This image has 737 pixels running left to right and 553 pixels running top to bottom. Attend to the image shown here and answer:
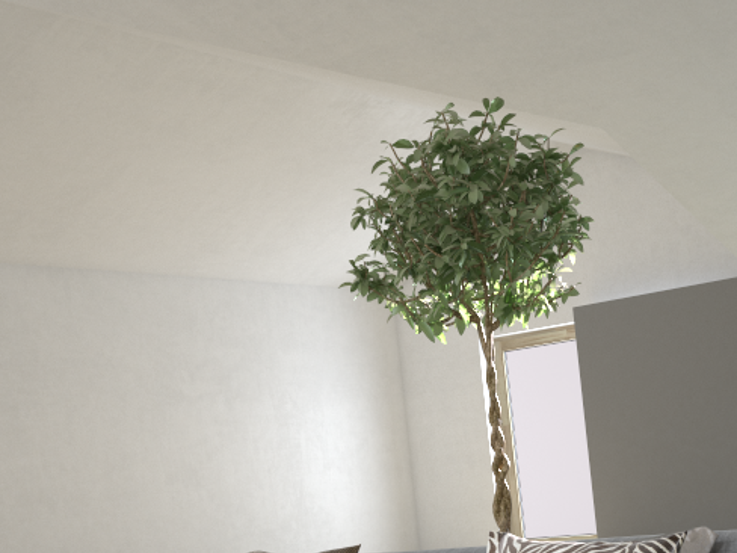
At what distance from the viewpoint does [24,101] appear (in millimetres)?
8579

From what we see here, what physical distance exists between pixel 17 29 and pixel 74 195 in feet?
6.39

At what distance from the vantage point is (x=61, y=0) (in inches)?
296

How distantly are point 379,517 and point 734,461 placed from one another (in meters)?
3.67

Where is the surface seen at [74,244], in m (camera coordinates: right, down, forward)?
(-2.16, -0.22, 10.33)

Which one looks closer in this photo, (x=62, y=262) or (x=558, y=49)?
(x=558, y=49)

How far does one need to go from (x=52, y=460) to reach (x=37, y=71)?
10.3 feet

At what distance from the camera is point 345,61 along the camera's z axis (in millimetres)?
7578

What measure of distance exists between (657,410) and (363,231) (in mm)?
3029

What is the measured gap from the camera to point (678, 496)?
10940 mm

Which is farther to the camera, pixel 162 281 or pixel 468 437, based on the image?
pixel 468 437

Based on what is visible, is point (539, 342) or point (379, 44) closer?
point (379, 44)

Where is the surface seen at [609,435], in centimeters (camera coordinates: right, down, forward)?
(208, 137, 1142)

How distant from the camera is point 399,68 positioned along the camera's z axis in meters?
7.56

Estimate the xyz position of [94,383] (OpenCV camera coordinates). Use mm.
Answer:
(-2099, 834, 10582)

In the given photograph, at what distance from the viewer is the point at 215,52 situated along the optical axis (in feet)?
27.7

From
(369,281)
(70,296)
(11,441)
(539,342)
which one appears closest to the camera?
(369,281)

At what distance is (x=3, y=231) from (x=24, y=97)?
1566 mm

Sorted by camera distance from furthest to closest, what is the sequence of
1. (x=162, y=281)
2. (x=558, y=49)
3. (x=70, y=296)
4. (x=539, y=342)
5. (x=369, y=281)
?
1. (x=539, y=342)
2. (x=162, y=281)
3. (x=70, y=296)
4. (x=558, y=49)
5. (x=369, y=281)

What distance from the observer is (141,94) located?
29.4 ft

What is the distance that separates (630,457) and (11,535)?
5.03 metres

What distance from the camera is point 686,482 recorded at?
35.8ft

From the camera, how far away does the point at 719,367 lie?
10.8 m
